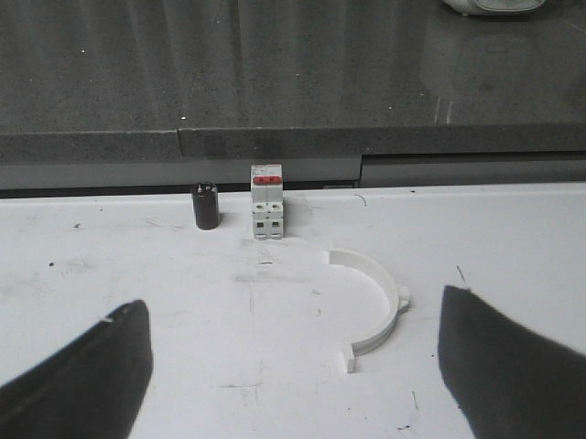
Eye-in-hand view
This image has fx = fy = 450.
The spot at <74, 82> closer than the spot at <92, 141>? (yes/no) No.
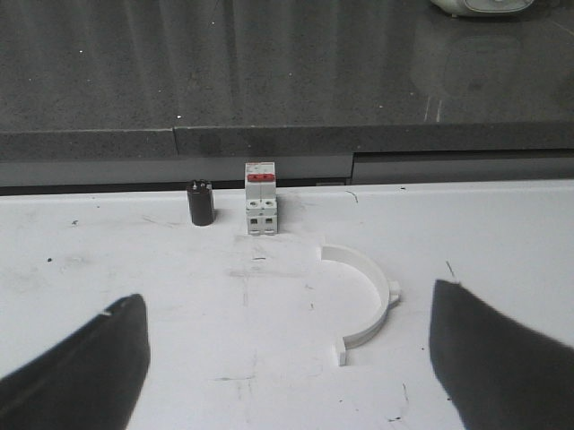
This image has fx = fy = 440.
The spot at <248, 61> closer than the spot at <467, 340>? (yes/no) No.
